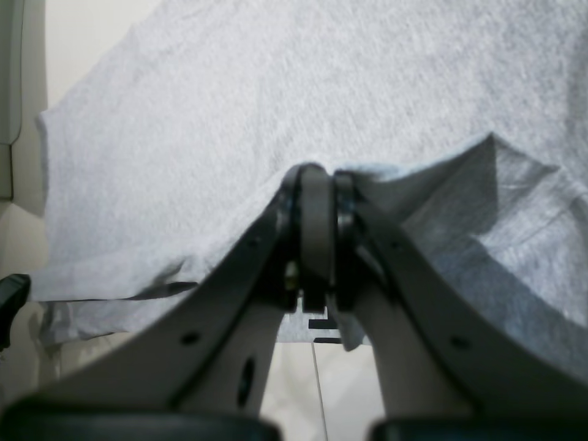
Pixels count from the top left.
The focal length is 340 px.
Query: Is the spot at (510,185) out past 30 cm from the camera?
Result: No.
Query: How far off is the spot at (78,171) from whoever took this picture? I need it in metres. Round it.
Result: Around 0.47 m.
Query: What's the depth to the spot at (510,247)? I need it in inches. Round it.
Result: Around 6 in.
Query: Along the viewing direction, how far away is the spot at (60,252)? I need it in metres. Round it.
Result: Around 0.50 m.
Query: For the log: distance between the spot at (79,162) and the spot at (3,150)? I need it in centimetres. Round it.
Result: Around 30 cm.
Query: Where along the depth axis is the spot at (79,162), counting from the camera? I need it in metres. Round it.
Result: Around 0.47 m.
